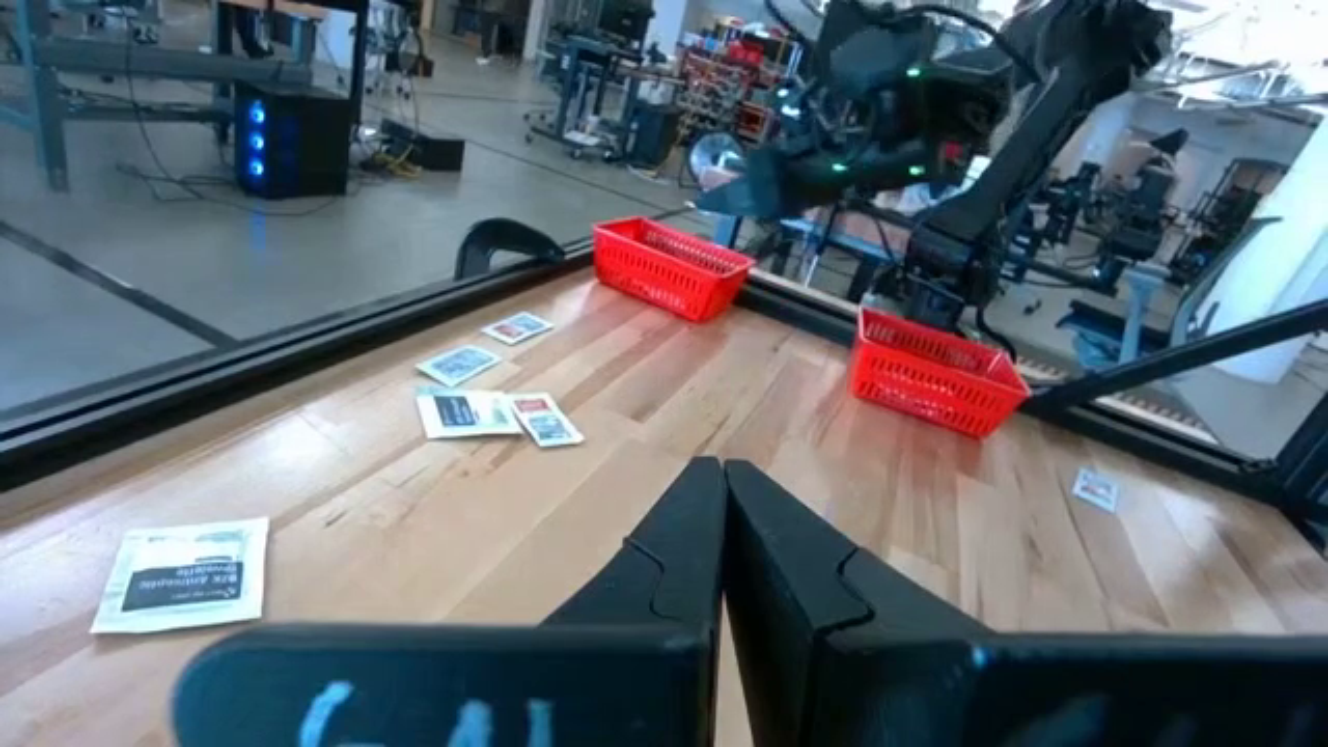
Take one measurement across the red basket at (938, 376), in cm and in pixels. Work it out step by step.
Real size ~ 14.4 cm
Edge pixels: (855, 349), (1018, 404)
Size in the image = sqrt((1018 - 855)**2 + (404 - 349)**2) = 172 px
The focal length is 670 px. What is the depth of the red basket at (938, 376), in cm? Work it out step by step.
Depth = focal length * real size / size in the image = 670 * 14.4 / 172 = 56.1 cm
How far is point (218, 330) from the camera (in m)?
1.801
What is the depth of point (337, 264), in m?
2.373
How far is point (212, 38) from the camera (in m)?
2.831
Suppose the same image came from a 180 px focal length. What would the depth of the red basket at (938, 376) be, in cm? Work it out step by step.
Depth = focal length * real size / size in the image = 180 * 14.4 / 172 = 15.1 cm
